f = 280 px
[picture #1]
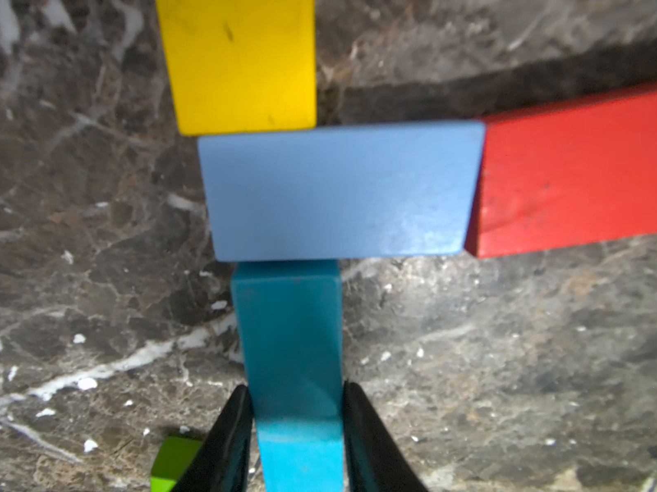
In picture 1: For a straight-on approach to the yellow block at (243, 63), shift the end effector 1.0 centimetres to the left and 9.2 centimetres up.
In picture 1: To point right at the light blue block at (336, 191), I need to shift 0.9 centimetres to the right and 7.0 centimetres up.
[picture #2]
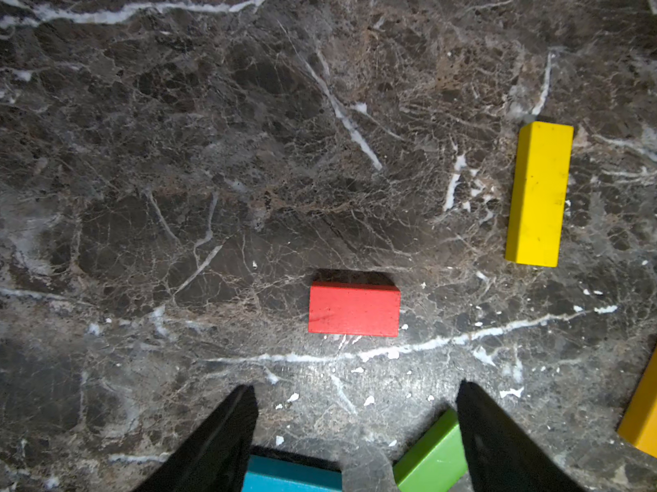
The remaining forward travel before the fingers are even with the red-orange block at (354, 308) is 7.9 centimetres.
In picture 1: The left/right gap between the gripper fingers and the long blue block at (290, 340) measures 0.1 centimetres to the left.
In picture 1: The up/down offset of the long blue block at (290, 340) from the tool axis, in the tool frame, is 3.0 centimetres up.
